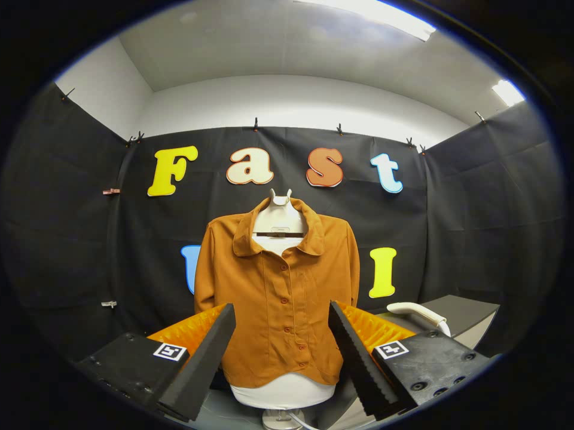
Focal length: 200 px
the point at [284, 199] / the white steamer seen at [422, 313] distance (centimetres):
56.6
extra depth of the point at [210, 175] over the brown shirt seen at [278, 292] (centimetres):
45.4
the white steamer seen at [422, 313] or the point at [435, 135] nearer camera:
white steamer seen at [422, 313]
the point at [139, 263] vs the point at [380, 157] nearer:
point at [139, 263]
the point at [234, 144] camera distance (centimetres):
95.4
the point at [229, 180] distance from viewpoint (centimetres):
90.2
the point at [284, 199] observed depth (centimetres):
52.0
